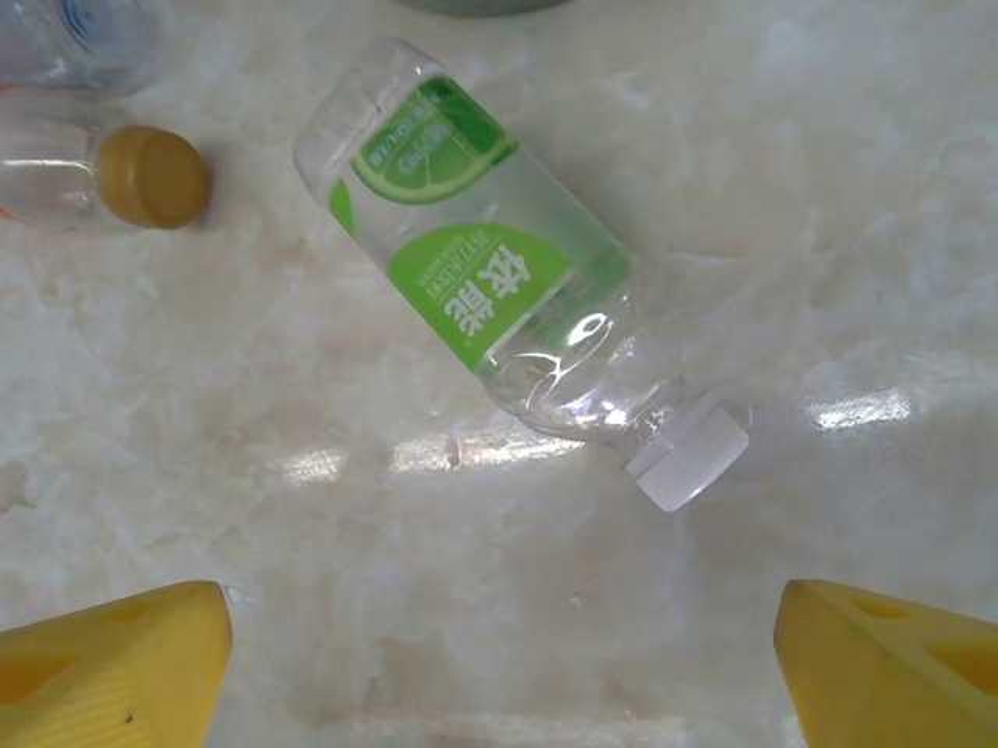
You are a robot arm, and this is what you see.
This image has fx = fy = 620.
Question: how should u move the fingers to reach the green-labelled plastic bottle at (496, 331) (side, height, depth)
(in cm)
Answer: left: 0.1 cm, up: 1.2 cm, forward: 8.7 cm

